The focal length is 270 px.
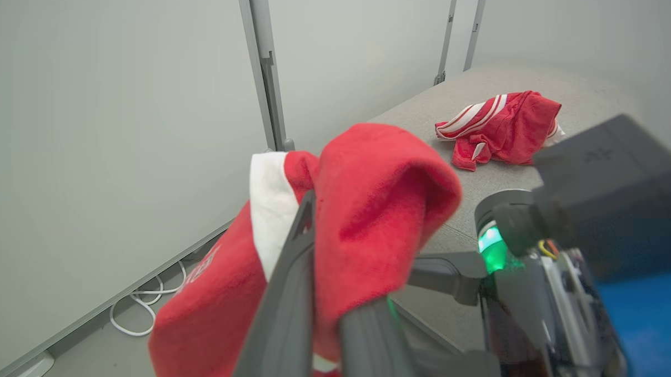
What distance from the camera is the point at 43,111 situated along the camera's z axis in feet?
1.329

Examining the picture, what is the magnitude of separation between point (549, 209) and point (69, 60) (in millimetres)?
631

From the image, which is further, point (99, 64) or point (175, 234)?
point (175, 234)

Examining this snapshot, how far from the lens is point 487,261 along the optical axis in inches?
5.52

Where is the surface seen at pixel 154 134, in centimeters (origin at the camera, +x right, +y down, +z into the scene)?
(-37.8, -11.2, 54.9)

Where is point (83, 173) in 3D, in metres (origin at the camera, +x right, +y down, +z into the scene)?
(-0.470, -0.028, 0.481)

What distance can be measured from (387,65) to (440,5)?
0.444 m

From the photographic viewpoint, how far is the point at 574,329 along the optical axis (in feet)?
0.299

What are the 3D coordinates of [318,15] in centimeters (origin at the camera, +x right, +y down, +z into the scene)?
(-4.6, -48.4, 73.4)

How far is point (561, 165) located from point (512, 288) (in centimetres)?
7.3

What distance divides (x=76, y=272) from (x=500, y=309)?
2.446 ft

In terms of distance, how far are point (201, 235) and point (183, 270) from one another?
115mm

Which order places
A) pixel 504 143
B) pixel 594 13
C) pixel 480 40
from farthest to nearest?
pixel 480 40 → pixel 594 13 → pixel 504 143

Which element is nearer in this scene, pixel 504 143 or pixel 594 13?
pixel 504 143

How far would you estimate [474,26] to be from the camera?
1.251 m

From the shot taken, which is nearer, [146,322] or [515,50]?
[146,322]

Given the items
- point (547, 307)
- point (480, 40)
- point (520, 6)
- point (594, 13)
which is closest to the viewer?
point (547, 307)

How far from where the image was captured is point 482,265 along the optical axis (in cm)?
13.8

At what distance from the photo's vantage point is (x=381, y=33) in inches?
37.96

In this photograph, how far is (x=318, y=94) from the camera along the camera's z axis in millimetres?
861

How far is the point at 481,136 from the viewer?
0.446 meters

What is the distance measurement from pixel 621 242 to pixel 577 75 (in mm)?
1128

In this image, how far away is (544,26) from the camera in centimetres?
103.8
